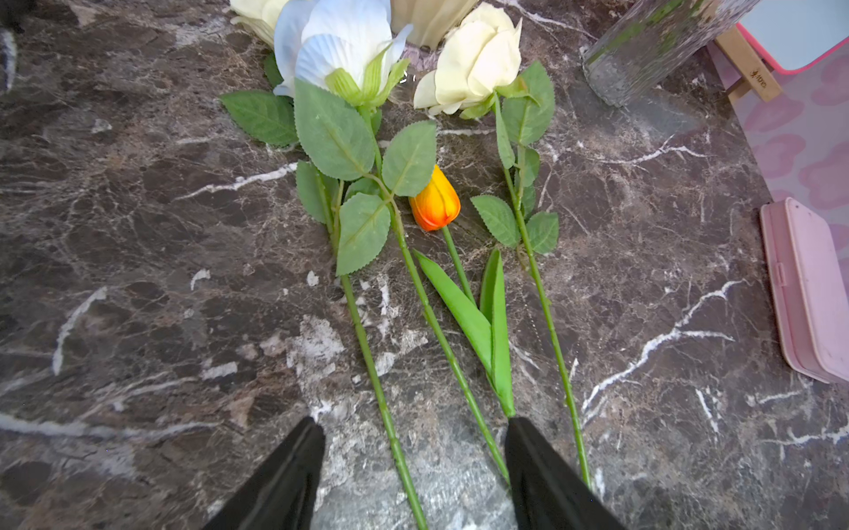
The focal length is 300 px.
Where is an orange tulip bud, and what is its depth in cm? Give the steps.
Location: (434, 205)
Endpoints: (413, 214), (452, 187)
Span in the image = sqrt((452 - 413)^2 + (214 - 187)^2) = 47 px
Actual span: about 3.2 cm
Distance from the camera = focal length * actual span / span in the image = 300 * 3.2 / 47 = 20.4 cm
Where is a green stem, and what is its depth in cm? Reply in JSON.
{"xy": [446, 232], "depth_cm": 21.3}
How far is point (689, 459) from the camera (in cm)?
25.9
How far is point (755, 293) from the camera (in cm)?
35.2
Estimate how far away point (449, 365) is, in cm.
20.9
